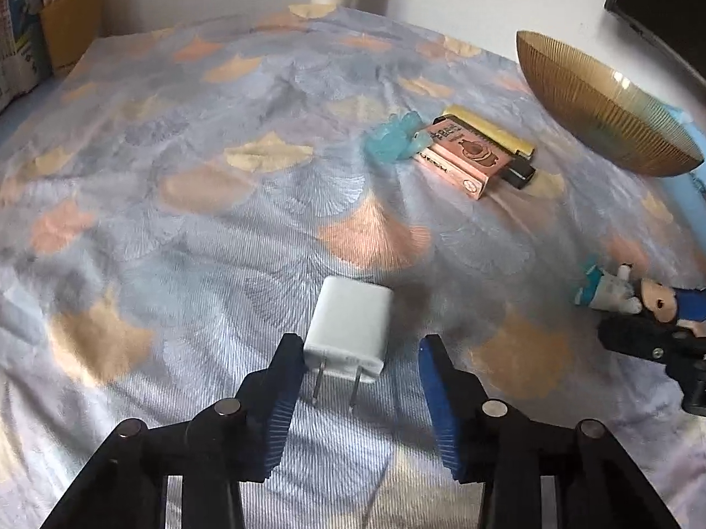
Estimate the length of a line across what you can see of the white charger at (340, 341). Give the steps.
Actual size: about 2.6 cm
Edges: (307, 335), (385, 349)
Apparent size = sqrt((385 - 307)^2 + (349 - 335)^2) = 79 px
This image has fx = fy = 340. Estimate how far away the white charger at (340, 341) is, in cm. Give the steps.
Distance from the camera = focal length * actual size / apparent size = 340 * 2.6 / 79 = 11.2 cm
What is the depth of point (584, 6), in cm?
31.2
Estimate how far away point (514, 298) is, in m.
0.152
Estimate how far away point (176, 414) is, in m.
0.100
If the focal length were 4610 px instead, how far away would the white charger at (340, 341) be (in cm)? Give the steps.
Distance from the camera = focal length * actual size / apparent size = 4610 * 2.6 / 79 = 151.7 cm
